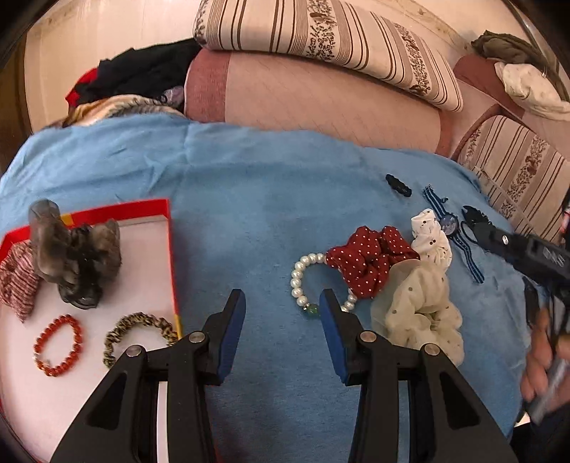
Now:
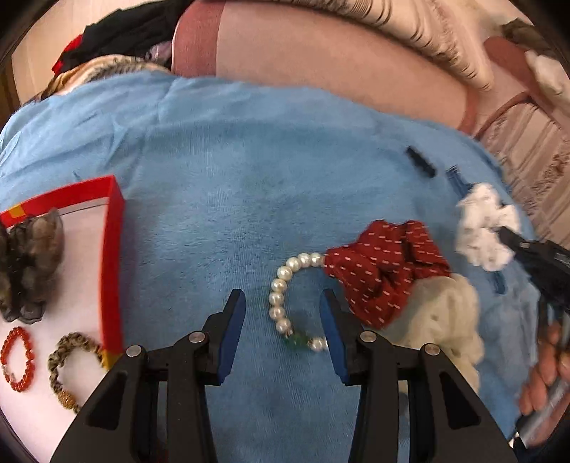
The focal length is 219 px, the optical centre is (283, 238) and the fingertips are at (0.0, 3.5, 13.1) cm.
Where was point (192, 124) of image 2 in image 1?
[219, 164]
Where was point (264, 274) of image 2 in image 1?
[286, 267]
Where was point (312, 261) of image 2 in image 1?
[318, 259]
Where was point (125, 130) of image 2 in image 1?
[164, 166]
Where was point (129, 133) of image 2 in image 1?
[168, 169]
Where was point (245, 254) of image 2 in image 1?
[271, 255]
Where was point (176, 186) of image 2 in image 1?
[213, 210]
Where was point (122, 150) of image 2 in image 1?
[162, 182]
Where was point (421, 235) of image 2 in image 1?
[395, 235]
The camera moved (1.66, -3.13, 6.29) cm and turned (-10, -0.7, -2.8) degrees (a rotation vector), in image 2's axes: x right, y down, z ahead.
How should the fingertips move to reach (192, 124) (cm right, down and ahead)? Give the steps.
Same point in image 1: (219, 164)
Lens distortion: too large to triangulate
Depth ≈ 19.0 cm
Right of the camera ≈ -9.4 cm
Down from the camera ≈ -11.8 cm
From the fingertips = (right, down, depth) - fingertips = (-9.4, -11.8, 19.0) - (0.0, 3.5, 13.1) = (-9.4, -15.3, 5.9) cm
Between the fingers? no
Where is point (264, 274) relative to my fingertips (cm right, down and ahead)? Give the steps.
Same point in image 1: (286, 267)
Lens distortion: small
With the camera's turn undone = (286, 267) rotated by (10, 0.7, 2.8) degrees = (288, 229)
Parallax in y = 229 - 274 = -45 px
Pixels from centre = 229 - 238 = -9 px
Depth = (focal length * move down - pixels from centre * move ahead) / parallax = (219 * (-3.13) - (-9) * 6.29) / (-45) = (-685.47 - (-56.61)) / (-45) = -628.86 / (-45) = 14.0 cm
Right of the camera = (x - centre x) * depth / focal length = (264 - 283) * 14.0 / 219 = -1.2 cm
Down from the camera = (y - centre y) * depth / focal length = (274 - 238) * 14.0 / 219 = 2.3 cm
From the fingertips = (right, down, depth) - fingertips = (-1.2, 2.3, 14.0) - (0.0, 3.5, 13.1) = (-1.2, -1.2, 0.9) cm
Between the fingers? maybe
